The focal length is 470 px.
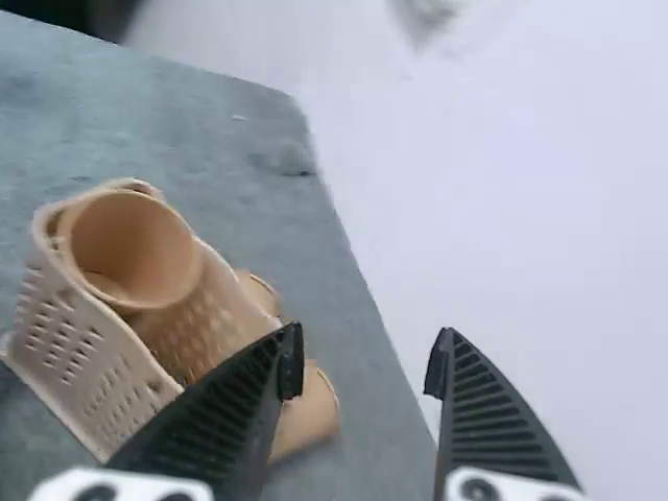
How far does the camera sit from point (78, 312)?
0.837 feet

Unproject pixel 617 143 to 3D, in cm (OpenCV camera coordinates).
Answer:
(23.0, -9.1, 39.9)

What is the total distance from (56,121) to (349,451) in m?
0.419

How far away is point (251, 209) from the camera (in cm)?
53.1

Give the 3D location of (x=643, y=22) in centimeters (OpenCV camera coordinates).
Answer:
(24.7, -18.9, 38.8)

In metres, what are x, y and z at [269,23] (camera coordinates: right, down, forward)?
(-0.117, -0.354, 0.734)

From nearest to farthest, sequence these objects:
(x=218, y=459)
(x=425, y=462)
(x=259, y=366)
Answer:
(x=218, y=459) → (x=259, y=366) → (x=425, y=462)

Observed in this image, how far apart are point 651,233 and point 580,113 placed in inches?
4.78

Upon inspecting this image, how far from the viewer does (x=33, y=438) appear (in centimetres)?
31.1

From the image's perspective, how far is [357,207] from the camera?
1.963 feet

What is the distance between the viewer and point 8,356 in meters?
0.323

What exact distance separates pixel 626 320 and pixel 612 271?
0.042 m

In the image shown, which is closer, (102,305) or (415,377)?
(102,305)

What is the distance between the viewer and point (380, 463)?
1.545 ft

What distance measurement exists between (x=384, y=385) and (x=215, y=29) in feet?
2.284

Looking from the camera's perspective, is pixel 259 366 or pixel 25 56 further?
pixel 25 56

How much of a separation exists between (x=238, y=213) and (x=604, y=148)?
0.360 metres

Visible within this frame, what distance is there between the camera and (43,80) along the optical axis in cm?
46.0

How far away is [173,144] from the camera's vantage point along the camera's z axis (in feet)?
1.671

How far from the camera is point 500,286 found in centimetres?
46.6

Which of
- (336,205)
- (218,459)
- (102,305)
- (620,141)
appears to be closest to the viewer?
(218,459)

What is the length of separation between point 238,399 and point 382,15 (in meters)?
0.583

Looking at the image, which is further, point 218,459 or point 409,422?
point 409,422
